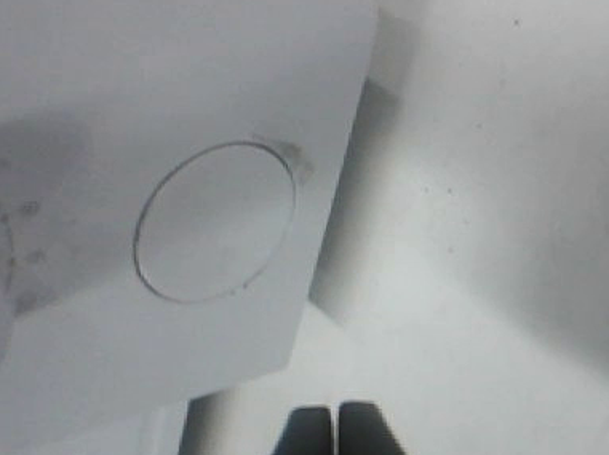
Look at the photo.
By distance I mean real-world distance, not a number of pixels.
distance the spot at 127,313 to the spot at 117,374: 1.5 cm
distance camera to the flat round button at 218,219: 14.2 cm
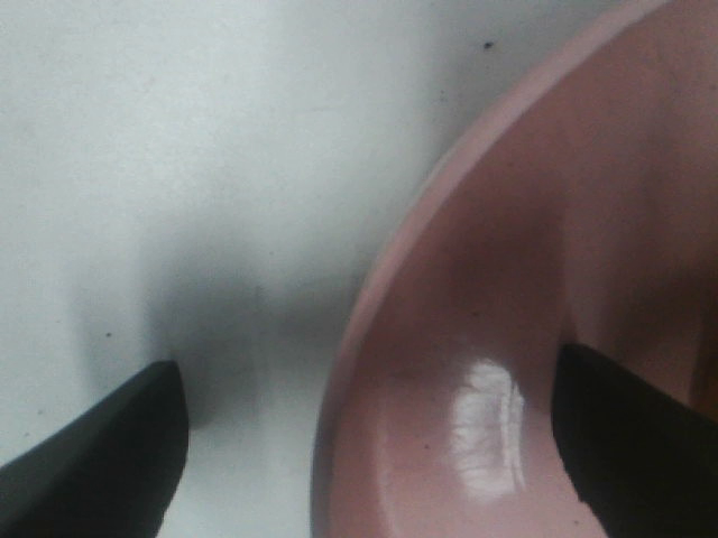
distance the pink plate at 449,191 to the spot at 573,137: 2.3 cm
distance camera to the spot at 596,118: 9.9 cm
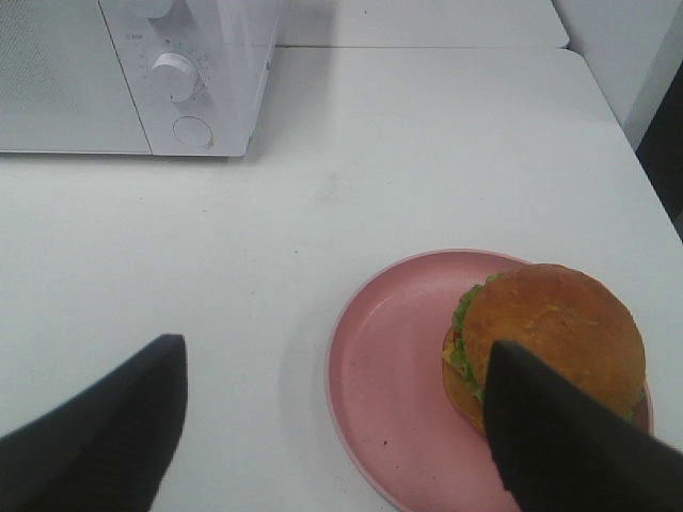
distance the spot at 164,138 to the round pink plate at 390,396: 31.5 cm
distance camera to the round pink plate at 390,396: 36.3 cm
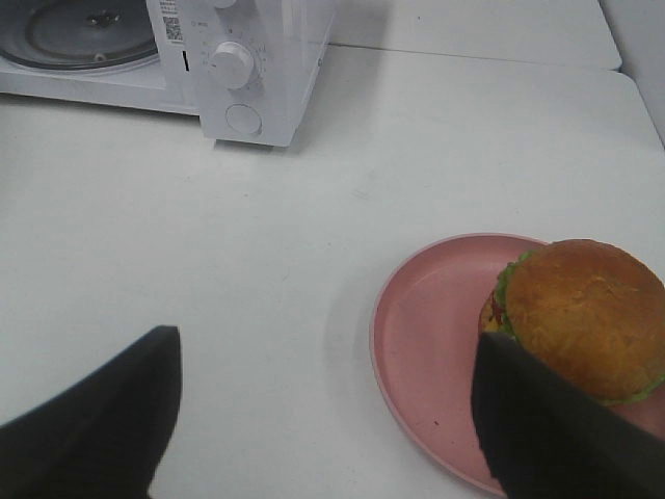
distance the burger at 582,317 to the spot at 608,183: 25.7 cm
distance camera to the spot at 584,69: 64.6 cm
